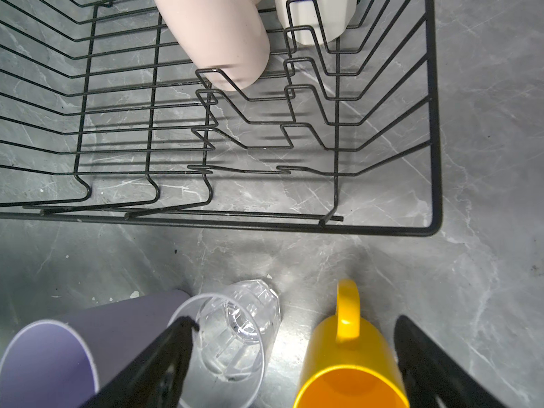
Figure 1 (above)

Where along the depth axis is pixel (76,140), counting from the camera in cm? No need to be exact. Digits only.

35

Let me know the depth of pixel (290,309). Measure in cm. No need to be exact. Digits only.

25

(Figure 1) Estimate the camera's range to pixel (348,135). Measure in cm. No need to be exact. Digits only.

25

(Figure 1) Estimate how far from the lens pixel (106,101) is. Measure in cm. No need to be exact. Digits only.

34

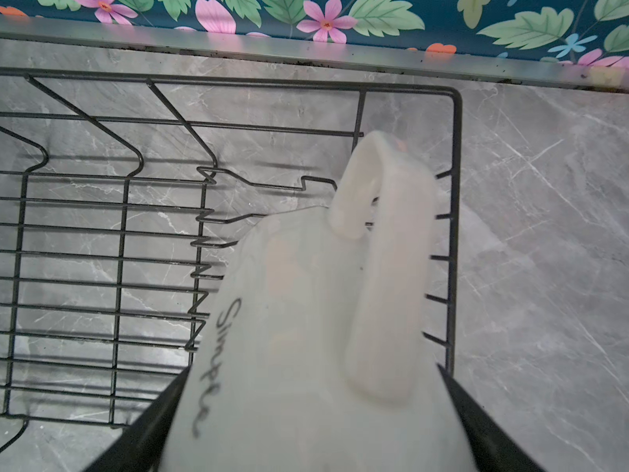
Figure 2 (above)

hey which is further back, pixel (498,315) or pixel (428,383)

pixel (498,315)

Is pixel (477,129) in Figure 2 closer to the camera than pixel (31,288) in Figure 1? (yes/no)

yes

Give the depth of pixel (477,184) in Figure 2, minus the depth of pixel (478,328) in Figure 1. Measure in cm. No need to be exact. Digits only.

8

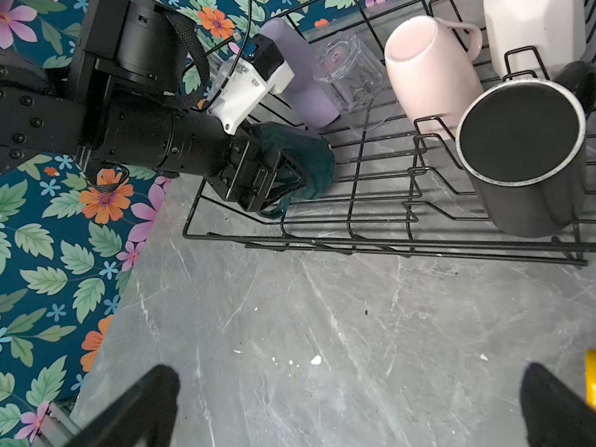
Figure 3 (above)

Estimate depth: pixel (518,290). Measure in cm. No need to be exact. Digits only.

29

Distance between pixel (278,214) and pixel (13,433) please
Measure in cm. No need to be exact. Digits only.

61

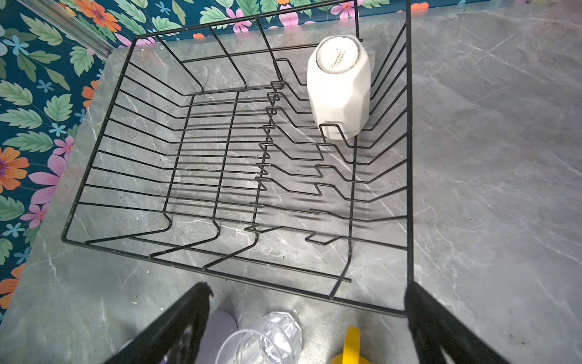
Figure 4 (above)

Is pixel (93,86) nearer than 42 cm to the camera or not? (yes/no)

no

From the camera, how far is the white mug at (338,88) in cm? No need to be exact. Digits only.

22

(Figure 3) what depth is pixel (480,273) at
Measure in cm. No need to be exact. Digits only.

32

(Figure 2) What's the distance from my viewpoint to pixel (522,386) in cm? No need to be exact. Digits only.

28

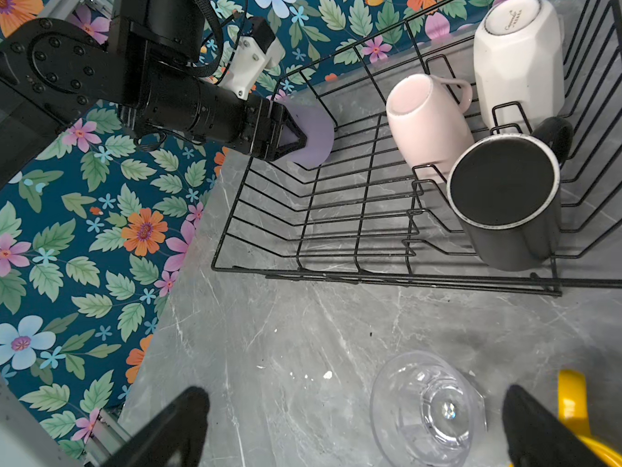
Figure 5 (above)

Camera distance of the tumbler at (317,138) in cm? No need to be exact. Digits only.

46

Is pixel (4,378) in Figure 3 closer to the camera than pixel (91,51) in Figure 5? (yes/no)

no

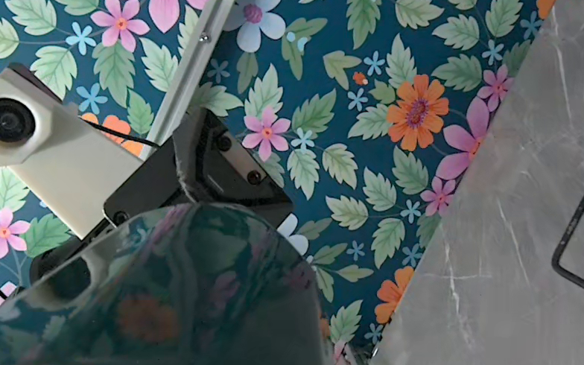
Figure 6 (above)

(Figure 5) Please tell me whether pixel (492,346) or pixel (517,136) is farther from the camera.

pixel (492,346)

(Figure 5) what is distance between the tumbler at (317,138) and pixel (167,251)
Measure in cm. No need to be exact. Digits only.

54

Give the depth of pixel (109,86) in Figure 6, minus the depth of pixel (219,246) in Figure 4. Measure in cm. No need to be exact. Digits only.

31

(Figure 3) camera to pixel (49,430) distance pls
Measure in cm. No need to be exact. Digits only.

71

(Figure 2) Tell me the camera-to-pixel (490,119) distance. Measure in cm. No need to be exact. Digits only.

28

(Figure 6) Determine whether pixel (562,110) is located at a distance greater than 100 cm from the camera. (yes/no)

no

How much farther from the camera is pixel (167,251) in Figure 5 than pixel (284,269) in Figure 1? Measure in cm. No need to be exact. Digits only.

57

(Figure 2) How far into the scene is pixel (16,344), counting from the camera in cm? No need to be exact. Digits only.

28

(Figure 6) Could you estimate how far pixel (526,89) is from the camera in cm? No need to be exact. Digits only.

62

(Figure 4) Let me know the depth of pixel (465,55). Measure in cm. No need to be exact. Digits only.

32

